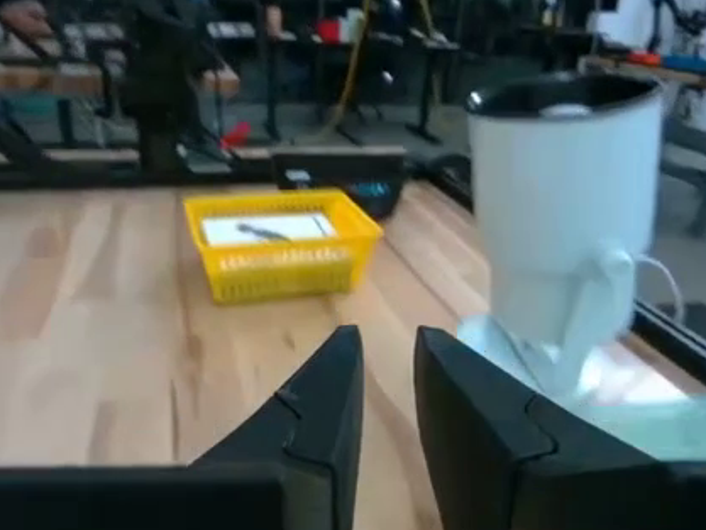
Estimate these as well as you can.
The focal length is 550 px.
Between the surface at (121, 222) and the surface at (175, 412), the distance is 321 mm.
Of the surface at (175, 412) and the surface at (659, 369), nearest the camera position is the surface at (175, 412).
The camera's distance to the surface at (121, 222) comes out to 585 mm.
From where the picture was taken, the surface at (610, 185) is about 289 mm away.
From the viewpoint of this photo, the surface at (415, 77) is 4385 mm away.
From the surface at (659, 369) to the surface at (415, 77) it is 4289 mm.
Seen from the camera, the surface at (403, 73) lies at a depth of 4361 mm.
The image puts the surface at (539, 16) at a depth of 4103 mm.
